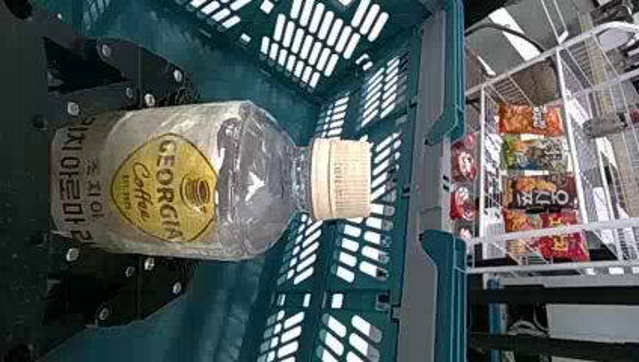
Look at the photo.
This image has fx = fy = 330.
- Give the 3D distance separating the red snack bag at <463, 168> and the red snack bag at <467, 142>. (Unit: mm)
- 159 mm
